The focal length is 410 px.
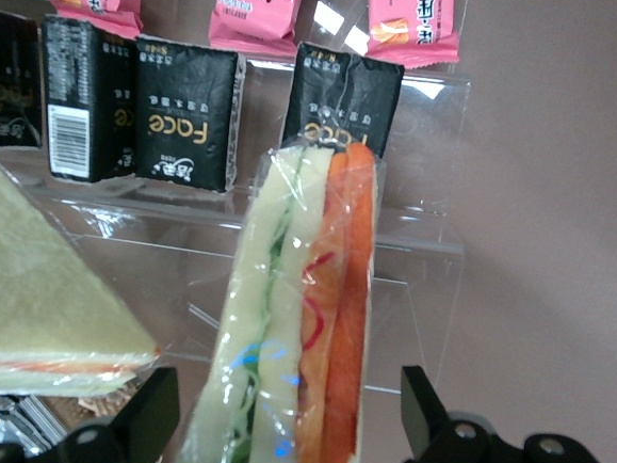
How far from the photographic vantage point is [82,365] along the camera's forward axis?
0.184m

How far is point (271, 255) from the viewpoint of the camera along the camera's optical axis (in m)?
0.145

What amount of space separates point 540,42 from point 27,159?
0.355 m

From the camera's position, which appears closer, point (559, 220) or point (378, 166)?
point (378, 166)

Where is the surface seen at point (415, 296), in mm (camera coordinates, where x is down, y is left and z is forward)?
(55, -91, 347)

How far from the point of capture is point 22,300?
0.169m

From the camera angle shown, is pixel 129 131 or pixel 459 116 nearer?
pixel 129 131

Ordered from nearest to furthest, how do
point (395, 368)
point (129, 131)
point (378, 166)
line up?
1. point (378, 166)
2. point (129, 131)
3. point (395, 368)

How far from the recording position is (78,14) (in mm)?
274

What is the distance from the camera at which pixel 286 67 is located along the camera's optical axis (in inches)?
10.87

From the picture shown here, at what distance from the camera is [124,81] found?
0.209 m

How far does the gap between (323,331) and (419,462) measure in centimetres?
5.7

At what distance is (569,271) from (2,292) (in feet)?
1.216

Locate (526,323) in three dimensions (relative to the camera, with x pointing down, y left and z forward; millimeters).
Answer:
(78, -185, 340)

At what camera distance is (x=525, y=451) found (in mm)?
94

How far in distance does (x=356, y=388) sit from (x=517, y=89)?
0.888ft

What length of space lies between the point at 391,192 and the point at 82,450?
276 millimetres

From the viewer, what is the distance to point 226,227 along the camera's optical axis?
0.349 meters

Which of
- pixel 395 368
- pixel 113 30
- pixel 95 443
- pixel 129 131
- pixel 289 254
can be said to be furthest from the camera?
pixel 395 368

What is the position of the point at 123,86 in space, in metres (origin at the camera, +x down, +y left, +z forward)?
(-0.073, 0.094, 0.208)

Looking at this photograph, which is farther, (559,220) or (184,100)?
(559,220)

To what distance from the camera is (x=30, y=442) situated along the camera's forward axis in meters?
0.330

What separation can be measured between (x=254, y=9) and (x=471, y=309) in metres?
0.280
